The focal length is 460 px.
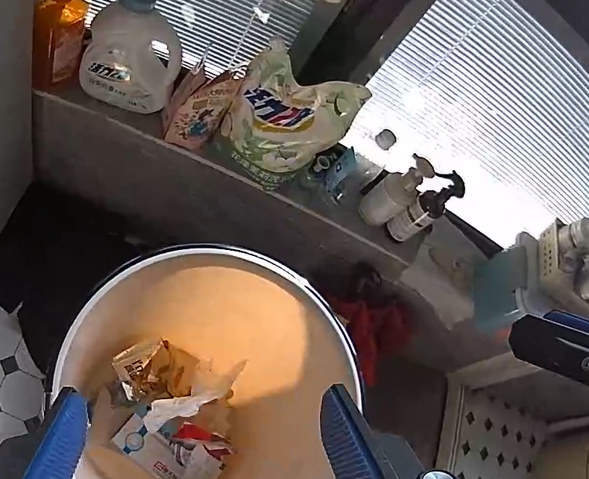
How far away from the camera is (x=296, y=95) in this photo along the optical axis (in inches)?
26.46

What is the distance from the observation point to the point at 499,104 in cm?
71.4

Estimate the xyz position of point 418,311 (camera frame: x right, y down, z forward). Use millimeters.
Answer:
(293, 160, 1035)

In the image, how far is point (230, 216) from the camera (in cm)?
91.0

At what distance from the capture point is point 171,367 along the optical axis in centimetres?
49.9

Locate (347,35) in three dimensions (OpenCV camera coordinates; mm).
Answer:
(93, -315, 664)

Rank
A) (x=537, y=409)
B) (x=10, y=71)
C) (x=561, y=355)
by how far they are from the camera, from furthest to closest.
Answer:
(x=537, y=409) → (x=10, y=71) → (x=561, y=355)

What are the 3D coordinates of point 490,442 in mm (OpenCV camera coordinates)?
(664, 625, 1289)

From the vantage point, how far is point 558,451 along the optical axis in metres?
1.333

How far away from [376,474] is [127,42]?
28.03 inches

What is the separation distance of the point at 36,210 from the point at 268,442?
2.645ft

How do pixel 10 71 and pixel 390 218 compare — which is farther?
pixel 390 218

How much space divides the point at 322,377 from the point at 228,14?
22.67 inches

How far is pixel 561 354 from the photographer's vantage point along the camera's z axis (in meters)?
0.158

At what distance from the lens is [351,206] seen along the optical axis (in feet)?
2.939

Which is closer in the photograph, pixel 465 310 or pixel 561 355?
pixel 561 355

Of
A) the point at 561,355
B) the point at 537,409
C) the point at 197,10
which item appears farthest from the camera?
the point at 537,409

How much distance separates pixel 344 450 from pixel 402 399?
1198 mm

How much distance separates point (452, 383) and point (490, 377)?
0.418 ft

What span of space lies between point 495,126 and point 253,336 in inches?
23.28

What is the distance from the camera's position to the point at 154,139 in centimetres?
75.8

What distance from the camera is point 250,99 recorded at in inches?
27.32

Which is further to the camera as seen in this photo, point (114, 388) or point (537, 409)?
point (537, 409)
